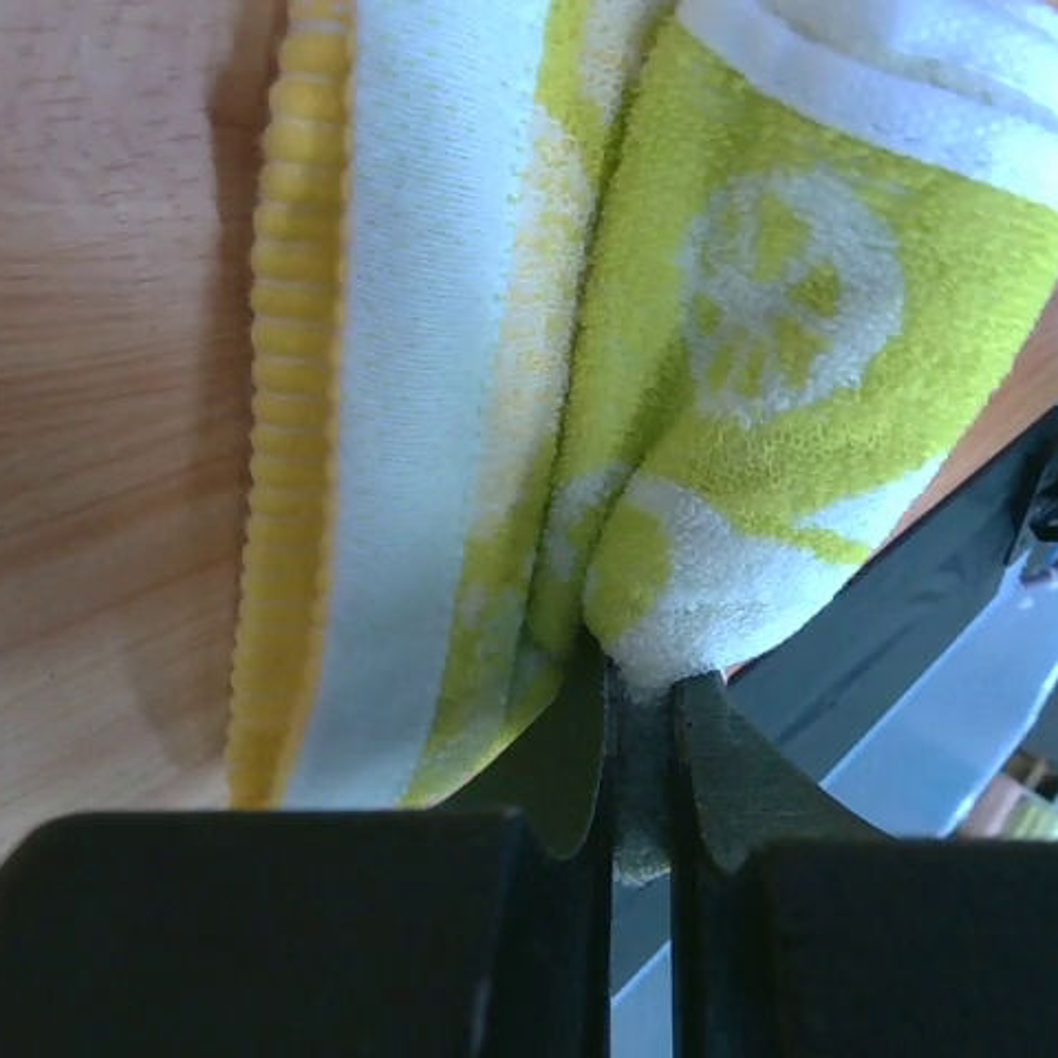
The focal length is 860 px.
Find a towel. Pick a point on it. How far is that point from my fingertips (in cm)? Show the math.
Where the fingertips would meet: pixel (647, 654), depth: about 14.9 cm
Towel: pixel (642, 292), depth: about 10.9 cm
Ahead = object depth - fingertip depth = 10.9 - 14.9 = -4.0 cm
Right of the fingertips: about 0.0 cm
Down from the fingertips: about -5.1 cm
Total distance = sqrt(ahead^2 + right^2 + down^2) = sqrt((-4.0)^2 + 0.0^2 + (-5.1)^2) = 6.5 cm
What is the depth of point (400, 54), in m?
0.08
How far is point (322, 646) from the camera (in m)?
0.11
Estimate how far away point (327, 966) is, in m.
0.03
